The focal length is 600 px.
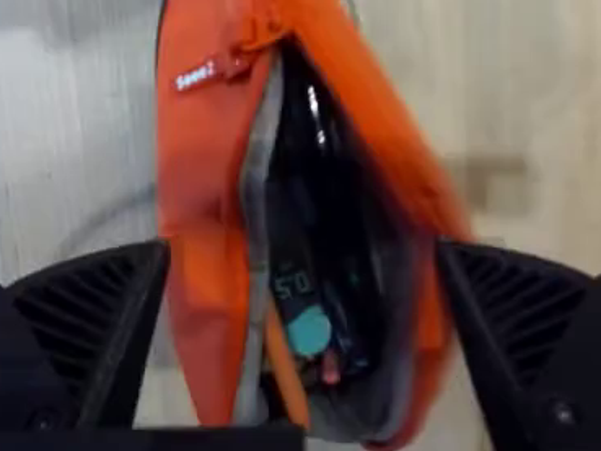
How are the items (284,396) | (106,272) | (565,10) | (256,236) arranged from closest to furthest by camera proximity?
(106,272) → (256,236) → (284,396) → (565,10)

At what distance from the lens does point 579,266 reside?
29.5cm

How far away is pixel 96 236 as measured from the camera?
0.942 feet

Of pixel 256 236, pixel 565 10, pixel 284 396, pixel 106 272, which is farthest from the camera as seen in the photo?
pixel 565 10

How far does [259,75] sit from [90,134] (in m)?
0.113

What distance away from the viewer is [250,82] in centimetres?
20.6

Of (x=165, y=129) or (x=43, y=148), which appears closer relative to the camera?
(x=165, y=129)

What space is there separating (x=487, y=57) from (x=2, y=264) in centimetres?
25.2

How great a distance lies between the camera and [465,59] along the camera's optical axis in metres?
0.277

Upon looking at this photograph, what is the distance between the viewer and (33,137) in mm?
279

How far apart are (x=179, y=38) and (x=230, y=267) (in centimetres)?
9.1

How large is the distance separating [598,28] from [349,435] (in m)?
0.217

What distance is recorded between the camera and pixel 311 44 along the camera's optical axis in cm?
19.9

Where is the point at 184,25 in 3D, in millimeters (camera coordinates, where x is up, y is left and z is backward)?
(77, 45, -227)

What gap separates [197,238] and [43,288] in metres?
0.069

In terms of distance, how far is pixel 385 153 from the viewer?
0.204m

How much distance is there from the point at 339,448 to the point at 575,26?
0.771 ft

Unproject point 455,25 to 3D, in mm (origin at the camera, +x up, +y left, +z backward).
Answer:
(93, -72, -275)

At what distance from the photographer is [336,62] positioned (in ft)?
0.657

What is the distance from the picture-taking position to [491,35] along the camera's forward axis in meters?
0.276

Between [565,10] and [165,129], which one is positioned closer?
[165,129]

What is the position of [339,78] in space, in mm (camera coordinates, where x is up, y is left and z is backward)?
(50, -13, -202)

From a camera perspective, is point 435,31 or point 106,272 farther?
point 435,31
